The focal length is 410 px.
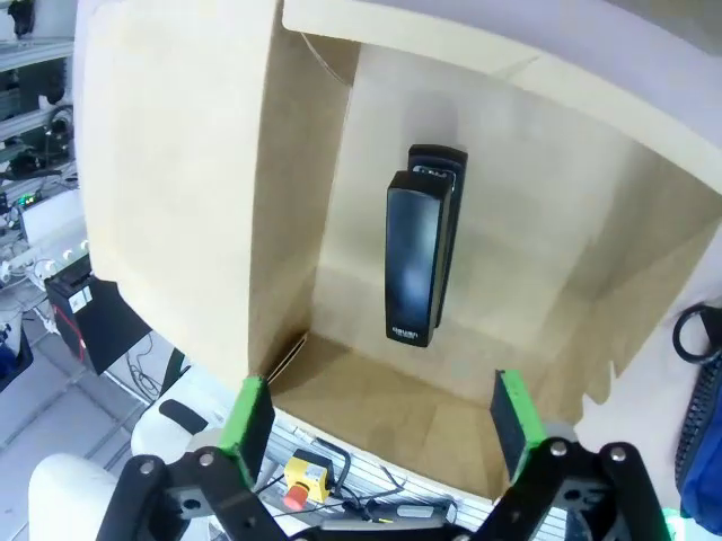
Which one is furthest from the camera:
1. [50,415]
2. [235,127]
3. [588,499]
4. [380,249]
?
[50,415]

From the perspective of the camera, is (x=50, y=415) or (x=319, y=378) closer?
(x=319, y=378)

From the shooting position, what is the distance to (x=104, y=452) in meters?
2.46

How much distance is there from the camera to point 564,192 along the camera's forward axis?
20.5 cm

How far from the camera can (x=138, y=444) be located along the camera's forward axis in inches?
13.81

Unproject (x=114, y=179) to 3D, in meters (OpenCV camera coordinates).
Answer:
(-0.176, -0.070, 0.246)

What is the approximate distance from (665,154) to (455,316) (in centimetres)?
18.2

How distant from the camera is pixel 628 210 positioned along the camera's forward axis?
0.19 metres

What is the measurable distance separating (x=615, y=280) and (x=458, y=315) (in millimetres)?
107

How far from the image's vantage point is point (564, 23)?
0.520 ft

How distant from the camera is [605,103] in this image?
0.340 ft

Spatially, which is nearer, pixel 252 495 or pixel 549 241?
pixel 252 495

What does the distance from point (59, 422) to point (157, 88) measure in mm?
3427

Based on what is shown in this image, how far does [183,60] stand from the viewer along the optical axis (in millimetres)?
166

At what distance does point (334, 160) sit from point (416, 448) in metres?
0.20

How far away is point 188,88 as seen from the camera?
0.17m

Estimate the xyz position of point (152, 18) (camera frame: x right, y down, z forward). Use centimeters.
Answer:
(-11.5, -14.2, 16.9)

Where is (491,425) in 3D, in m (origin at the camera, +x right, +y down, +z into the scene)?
(0.100, 0.115, 0.288)

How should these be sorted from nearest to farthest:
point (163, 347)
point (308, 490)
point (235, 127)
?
point (235, 127) < point (308, 490) < point (163, 347)

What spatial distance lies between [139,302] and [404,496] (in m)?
0.58

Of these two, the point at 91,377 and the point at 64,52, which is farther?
the point at 91,377

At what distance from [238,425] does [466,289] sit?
0.18 m

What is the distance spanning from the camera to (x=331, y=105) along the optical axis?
208 mm
